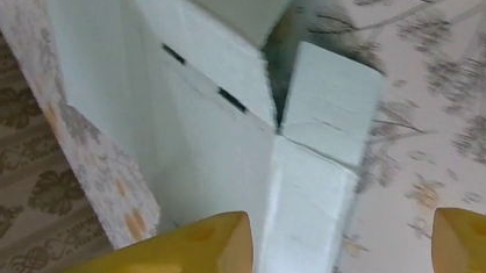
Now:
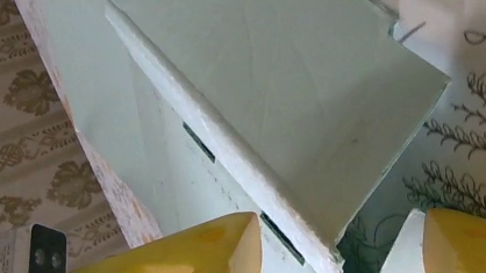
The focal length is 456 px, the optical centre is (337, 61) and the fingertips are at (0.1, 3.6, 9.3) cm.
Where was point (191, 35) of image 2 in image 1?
out of view
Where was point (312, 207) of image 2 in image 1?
[248, 33]
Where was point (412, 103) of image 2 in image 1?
out of view
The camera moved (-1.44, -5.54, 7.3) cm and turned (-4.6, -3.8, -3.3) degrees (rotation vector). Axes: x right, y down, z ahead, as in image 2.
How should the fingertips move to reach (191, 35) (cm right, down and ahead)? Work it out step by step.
Same point in image 1: out of view, so can't triangulate
Depth ~ 11.5 cm
Right of the camera = (x - centre x) * depth / focal length = (191 - 337) * 11.5 / 456 = -3.7 cm
Down from the camera = (y - centre y) * depth / focal length = (35 - 61) * 11.5 / 456 = -0.7 cm
Offset = (right, down, depth) - fingertips = (-3.7, -0.7, 11.5) - (0.1, 3.6, 9.3) = (-3.8, -4.3, 2.2) cm
Between the fingers? no
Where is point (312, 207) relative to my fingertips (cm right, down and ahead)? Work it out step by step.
Same point in image 1: (248, 33)
Lens distortion: small
With the camera's turn undone = (248, 33) rotated by (4.6, 3.8, 3.3) degrees = (281, -8)
Disparity in y = -8 - 207 = -215 px
Pixels from centre = -8 - 61 = -69 px
Depth = (focal length * move down - pixels from centre * move ahead) / disparity = (456 * (-5.54) - (-69) * 7.3) / (-215) = (-2526.24 - (-503.7)) / (-215) = -2022.54 / (-215) = 9.4 cm
Right of the camera = (x - centre x) * depth / focal length = (312 - 337) * 9.4 / 456 = -0.5 cm
Down from the camera = (y - centre y) * depth / focal length = (207 - 61) * 9.4 / 456 = 3.0 cm
Offset = (right, down, depth) - fingertips = (-0.5, 3.0, 9.4) - (0.1, 3.6, 9.3) = (-0.6, -0.6, 0.1) cm
Between the fingers? yes
